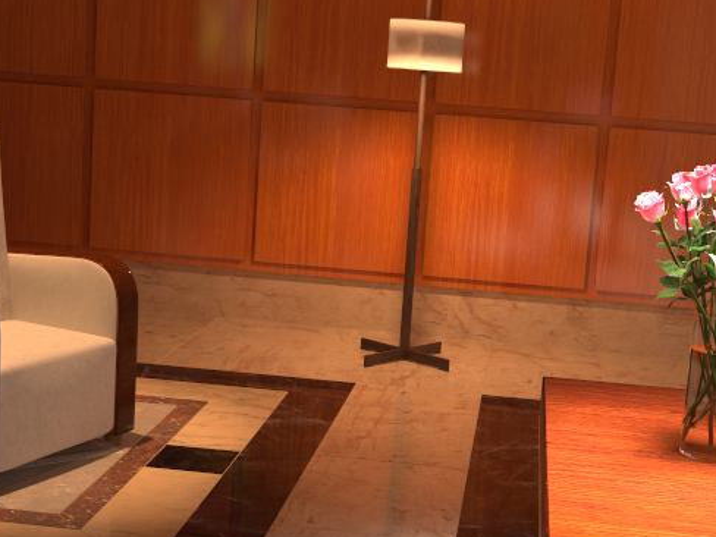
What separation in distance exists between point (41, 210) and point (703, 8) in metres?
3.21

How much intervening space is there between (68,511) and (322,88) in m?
2.92

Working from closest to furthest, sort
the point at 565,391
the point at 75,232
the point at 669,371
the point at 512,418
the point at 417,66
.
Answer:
the point at 565,391 → the point at 512,418 → the point at 417,66 → the point at 669,371 → the point at 75,232

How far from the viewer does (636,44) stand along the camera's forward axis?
18.9ft

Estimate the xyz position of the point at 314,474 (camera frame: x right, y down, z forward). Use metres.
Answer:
(-0.13, 0.63, 4.00)

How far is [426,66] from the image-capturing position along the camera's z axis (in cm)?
507

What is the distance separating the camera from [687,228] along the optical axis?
250cm

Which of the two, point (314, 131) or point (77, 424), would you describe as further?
point (314, 131)

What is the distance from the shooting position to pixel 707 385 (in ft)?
8.18

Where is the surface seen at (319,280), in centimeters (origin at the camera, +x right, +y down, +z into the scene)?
(-18, 6, 619)

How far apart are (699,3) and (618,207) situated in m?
0.97

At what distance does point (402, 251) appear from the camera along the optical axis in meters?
6.06

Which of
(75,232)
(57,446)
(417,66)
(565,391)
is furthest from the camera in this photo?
(75,232)

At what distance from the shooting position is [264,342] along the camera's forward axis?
19.0 feet

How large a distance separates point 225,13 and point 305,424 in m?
2.30

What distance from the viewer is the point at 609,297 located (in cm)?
598

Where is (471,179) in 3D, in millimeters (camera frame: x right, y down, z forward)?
(524, -408, 5963)

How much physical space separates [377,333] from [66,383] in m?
2.44

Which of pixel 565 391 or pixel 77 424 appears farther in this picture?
pixel 77 424

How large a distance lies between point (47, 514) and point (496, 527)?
1.23 m

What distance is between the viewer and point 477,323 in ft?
20.1

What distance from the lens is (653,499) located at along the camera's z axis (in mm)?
2276

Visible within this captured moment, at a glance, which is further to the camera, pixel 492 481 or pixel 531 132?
pixel 531 132
